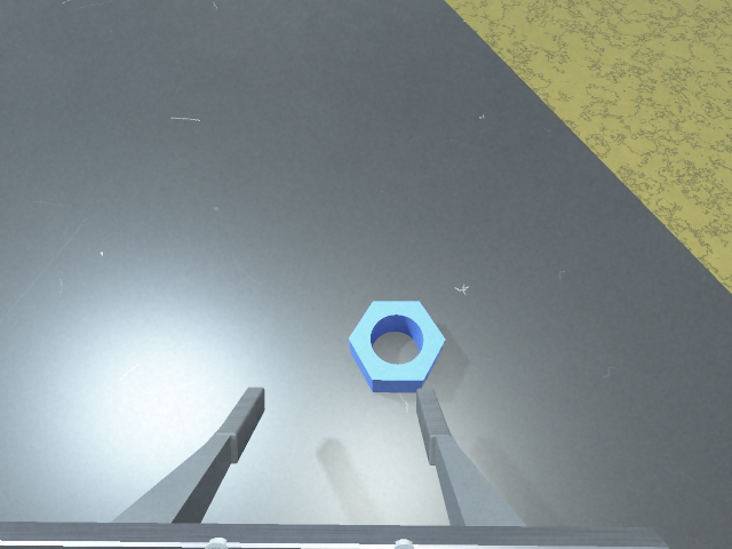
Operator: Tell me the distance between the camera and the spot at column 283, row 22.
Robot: About 14.4 inches.
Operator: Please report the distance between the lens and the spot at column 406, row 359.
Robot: About 8.6 inches.
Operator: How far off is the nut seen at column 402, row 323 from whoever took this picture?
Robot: About 8.4 inches.
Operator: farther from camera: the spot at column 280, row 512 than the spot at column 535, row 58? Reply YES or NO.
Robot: NO.
